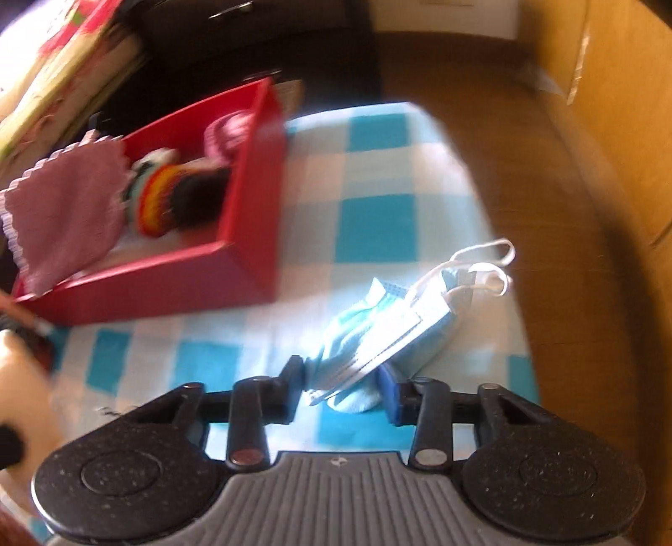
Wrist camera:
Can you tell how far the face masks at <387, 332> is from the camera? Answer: 12.7 cm or so.
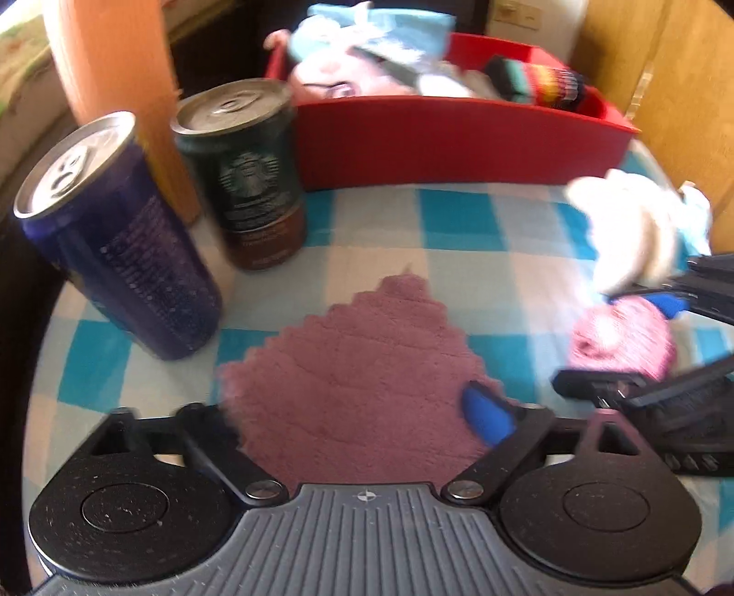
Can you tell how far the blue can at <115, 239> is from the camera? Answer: 8.6 cm or so.
